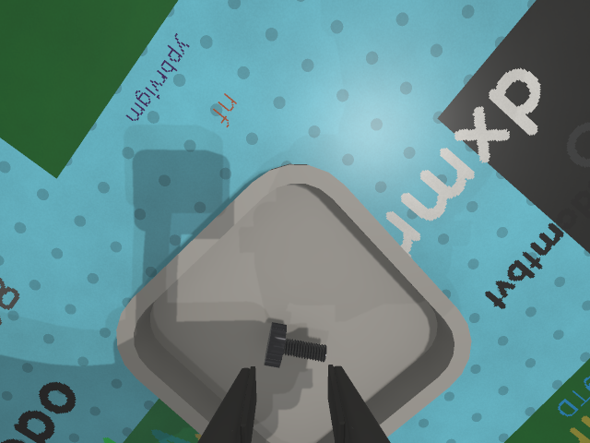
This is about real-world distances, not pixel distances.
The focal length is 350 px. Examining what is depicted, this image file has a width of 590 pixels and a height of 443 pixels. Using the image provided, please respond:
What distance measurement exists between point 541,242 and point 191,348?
17.7 centimetres

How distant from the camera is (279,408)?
17.9cm

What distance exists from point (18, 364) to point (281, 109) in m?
0.181

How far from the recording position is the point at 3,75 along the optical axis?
0.497 ft

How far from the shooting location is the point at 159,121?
0.156 meters

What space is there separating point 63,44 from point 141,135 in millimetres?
48

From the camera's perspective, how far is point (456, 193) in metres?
0.164

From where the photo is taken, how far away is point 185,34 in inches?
5.90

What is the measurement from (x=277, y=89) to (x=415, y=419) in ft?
0.590

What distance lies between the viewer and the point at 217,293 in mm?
167

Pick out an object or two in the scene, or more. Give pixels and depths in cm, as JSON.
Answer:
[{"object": "bolt", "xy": [289, 347], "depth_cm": 16.0}, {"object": "tray", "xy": [300, 290], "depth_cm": 16.8}]

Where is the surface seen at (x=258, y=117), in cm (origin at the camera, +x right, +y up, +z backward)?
(-1.6, 4.6, -15.6)

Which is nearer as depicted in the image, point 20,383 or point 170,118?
point 170,118

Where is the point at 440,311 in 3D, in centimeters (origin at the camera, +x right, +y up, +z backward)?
(6.3, -3.9, -15.1)

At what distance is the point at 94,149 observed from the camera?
0.517ft

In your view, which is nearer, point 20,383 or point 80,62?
point 80,62

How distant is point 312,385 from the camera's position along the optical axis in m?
0.177
